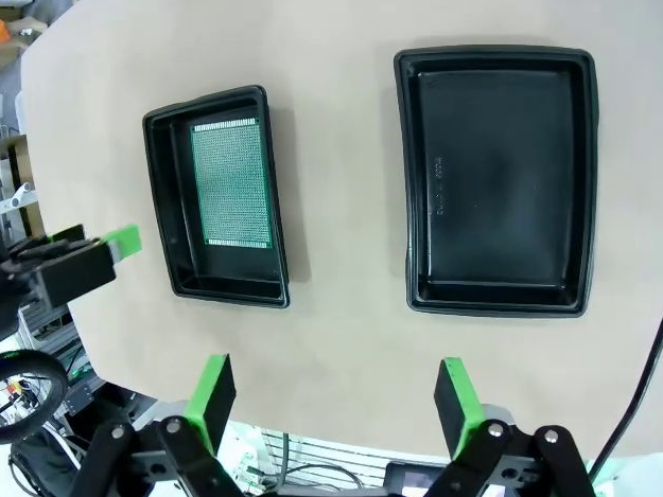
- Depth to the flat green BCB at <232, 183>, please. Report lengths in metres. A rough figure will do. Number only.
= 0.34
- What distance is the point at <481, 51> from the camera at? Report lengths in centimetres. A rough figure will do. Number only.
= 21
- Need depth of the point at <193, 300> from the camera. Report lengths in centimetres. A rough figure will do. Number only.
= 41
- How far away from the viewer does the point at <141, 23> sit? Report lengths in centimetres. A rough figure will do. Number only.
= 32
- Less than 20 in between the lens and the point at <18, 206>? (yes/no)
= no
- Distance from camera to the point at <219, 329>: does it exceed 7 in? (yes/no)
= yes
